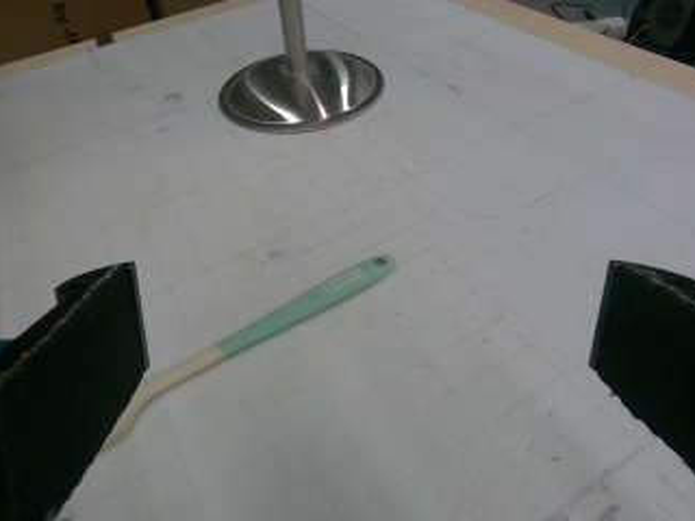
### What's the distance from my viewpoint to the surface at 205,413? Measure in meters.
0.214 meters

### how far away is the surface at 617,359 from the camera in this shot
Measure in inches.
3.2 inches

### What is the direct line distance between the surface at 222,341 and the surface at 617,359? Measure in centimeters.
19.3 centimeters

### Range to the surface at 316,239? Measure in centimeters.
28.9 centimeters

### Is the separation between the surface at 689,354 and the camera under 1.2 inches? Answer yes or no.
No

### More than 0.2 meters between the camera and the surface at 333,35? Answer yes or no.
Yes

